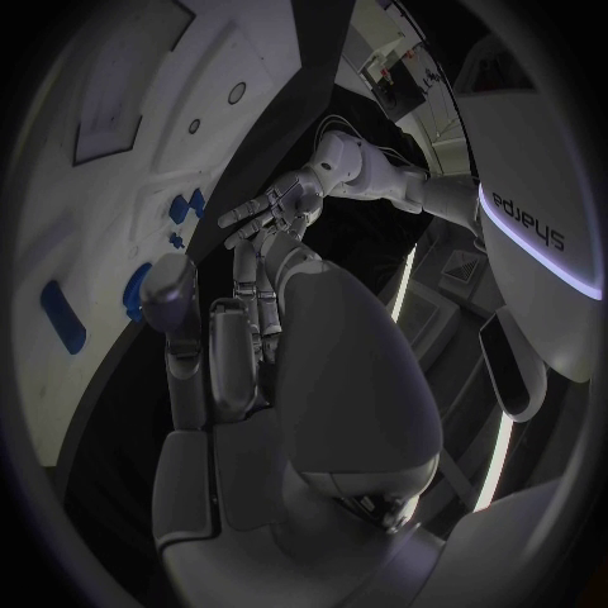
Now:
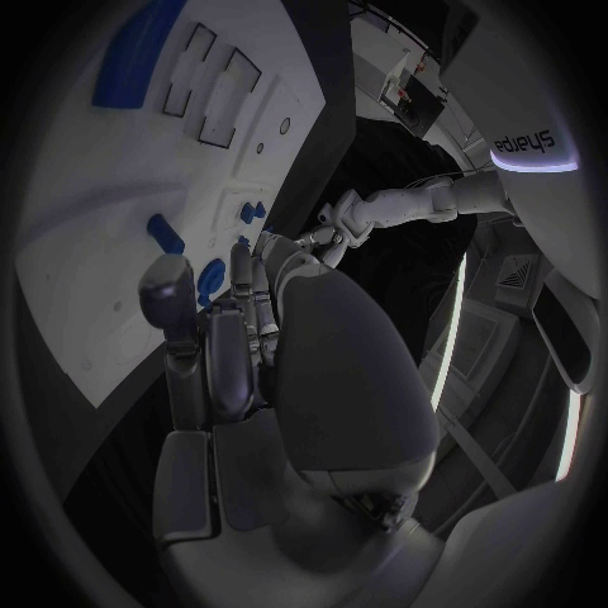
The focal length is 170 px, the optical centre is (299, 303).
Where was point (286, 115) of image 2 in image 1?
[241, 79]
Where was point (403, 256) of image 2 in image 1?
[357, 236]
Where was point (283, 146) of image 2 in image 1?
[232, 119]
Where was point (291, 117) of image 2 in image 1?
[249, 81]
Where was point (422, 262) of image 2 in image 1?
[375, 244]
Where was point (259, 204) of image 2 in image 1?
[195, 192]
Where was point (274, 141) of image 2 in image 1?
[218, 113]
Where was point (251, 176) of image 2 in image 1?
[182, 163]
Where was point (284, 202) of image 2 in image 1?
[232, 176]
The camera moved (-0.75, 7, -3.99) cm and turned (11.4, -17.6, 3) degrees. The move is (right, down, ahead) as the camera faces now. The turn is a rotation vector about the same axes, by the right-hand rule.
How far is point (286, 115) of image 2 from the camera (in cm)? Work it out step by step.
Match in image 1: (241, 79)
Lens distortion: too large to triangulate
Estimated depth ≈ 18.3 cm
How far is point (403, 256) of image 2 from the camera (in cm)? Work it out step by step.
Match in image 1: (357, 236)
Lens distortion: too large to triangulate
Estimated depth ≈ 107.4 cm
